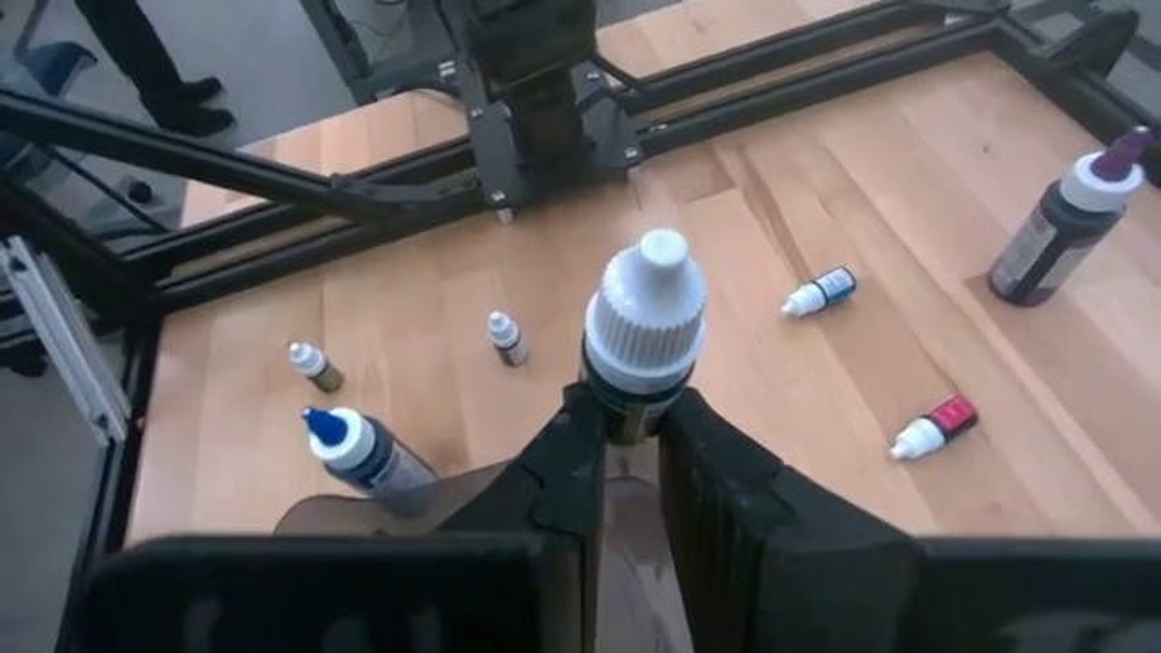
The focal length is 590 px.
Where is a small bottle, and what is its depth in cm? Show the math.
Pixel: (828, 291)
Opposite edges: (782, 312), (854, 277)
Apparent size = √((854 - 782)² + (312 - 277)²) = 80 px
Real size ≈ 4.9 cm
Depth = focal length · real size / apparent size = 590 · 4.9 / 80 = 36.1 cm
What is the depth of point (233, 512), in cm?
37.9
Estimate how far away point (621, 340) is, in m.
0.084
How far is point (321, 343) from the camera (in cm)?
43.9
